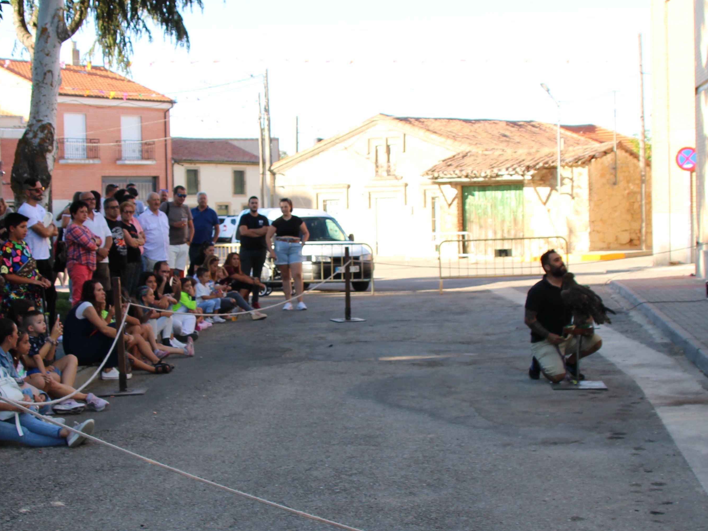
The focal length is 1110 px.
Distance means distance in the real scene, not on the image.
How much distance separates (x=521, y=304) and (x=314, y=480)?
12737 millimetres

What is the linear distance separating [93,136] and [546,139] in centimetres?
2213

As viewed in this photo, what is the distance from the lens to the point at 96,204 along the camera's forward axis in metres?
14.0

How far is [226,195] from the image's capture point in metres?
70.3

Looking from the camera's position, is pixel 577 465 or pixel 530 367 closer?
pixel 577 465

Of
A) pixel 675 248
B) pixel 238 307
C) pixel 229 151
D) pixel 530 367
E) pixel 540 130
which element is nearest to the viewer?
pixel 530 367

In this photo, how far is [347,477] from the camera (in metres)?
7.54

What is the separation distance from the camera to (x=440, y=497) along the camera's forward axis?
7.01 m

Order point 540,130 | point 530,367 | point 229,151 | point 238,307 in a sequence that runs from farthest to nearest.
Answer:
point 229,151
point 540,130
point 238,307
point 530,367

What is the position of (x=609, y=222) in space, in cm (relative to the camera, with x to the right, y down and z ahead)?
(890, -149, 3871)

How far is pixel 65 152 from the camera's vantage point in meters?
54.0

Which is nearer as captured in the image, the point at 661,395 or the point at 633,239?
the point at 661,395

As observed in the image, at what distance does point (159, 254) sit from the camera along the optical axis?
15.9 metres

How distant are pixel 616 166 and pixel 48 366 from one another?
30917 mm

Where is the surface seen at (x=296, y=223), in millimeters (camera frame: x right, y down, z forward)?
(-1039, -755, 19890)

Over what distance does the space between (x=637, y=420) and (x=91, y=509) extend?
16.3 ft

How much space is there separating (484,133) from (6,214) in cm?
4029

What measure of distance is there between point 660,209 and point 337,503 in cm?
2531

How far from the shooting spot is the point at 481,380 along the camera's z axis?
464 inches

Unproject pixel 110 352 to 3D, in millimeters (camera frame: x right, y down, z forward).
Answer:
(-2516, 901, 11394)

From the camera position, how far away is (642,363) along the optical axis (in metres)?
13.0

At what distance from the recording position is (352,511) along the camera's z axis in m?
6.67

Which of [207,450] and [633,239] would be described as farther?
[633,239]
